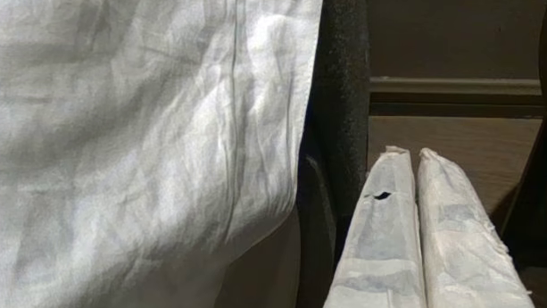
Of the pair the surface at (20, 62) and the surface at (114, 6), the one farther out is the surface at (114, 6).
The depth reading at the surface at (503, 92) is 88.3 cm.
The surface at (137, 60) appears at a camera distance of 22.2 cm.
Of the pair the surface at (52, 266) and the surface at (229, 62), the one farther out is the surface at (229, 62).
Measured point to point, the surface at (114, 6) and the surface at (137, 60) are 1.9 cm apart.
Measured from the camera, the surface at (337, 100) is 52.1 cm away.
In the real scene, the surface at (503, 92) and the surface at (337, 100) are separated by 47.5 cm, point to point.
